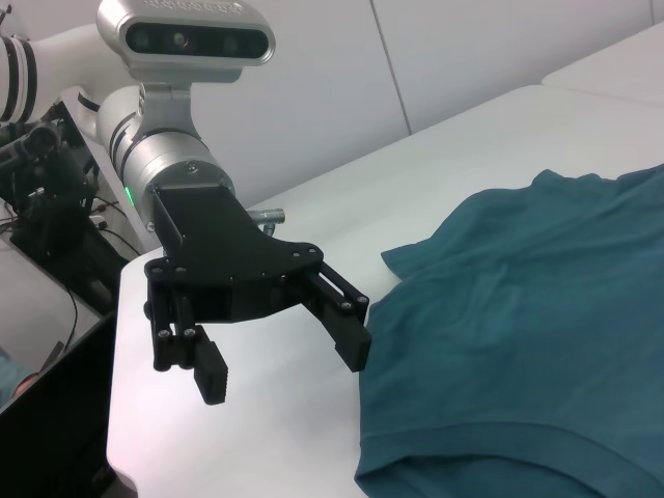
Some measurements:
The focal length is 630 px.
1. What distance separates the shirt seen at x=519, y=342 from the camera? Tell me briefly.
Roughly 398 millimeters.
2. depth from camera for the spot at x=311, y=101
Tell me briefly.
Somewhere near 859 millimeters.
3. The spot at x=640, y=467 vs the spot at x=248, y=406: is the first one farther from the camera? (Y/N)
N.
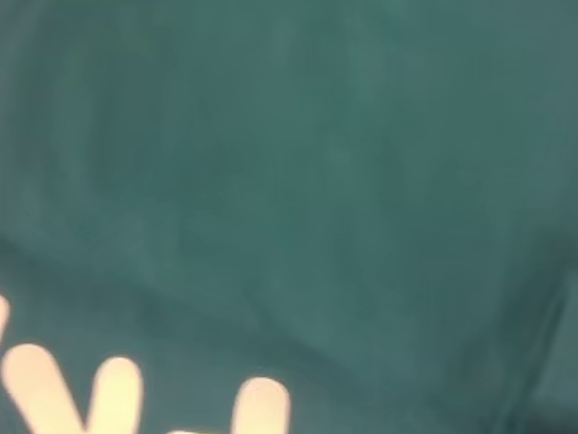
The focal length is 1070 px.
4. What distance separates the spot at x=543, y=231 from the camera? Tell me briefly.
Roughly 259 millimeters.
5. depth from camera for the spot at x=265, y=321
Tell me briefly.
Somewhere near 263 millimeters.
